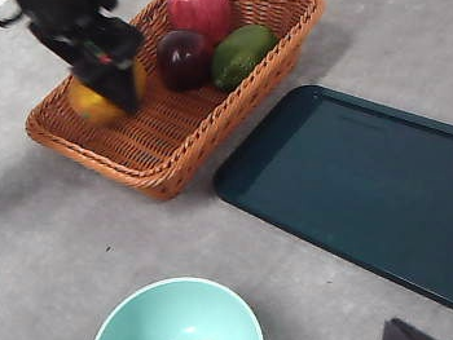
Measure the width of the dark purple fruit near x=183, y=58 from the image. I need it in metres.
The dark purple fruit near x=183, y=58 has a width of 0.056 metres.

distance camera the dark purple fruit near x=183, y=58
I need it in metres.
The dark purple fruit near x=183, y=58 sits 0.589 metres from the camera.

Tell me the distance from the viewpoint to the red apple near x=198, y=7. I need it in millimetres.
The estimated depth of the red apple near x=198, y=7 from the camera is 613 millimetres.

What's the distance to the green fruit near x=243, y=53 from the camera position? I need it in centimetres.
Relative to the camera, the green fruit near x=243, y=53 sits at a depth of 56.7 centimetres.

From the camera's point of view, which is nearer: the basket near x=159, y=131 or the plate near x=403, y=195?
In this photo, of the basket near x=159, y=131 and the plate near x=403, y=195, the one closer to the camera is the plate.

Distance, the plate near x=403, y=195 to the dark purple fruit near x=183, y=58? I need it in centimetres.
The actual distance between the plate near x=403, y=195 and the dark purple fruit near x=183, y=58 is close to 25.0 centimetres.

